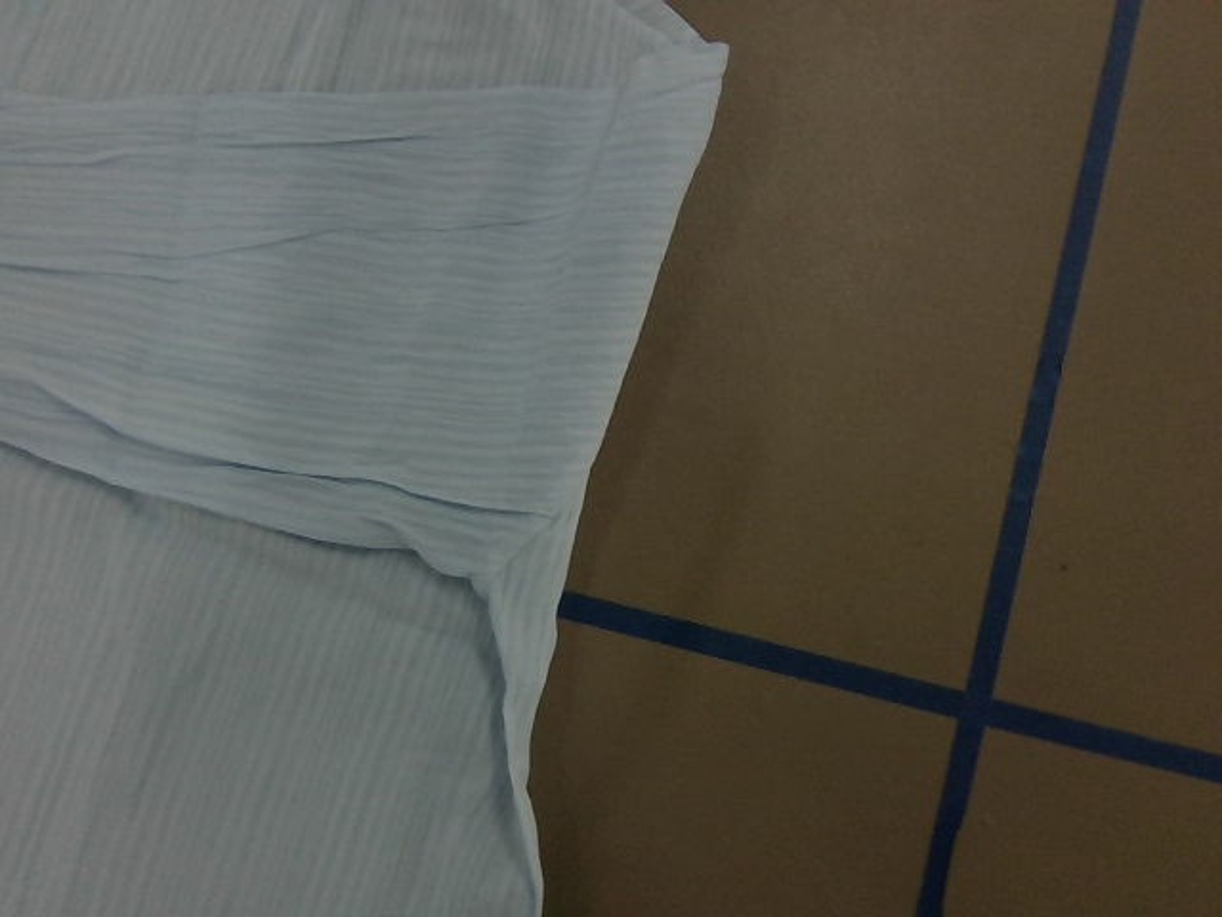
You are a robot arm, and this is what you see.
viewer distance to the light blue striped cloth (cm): 31
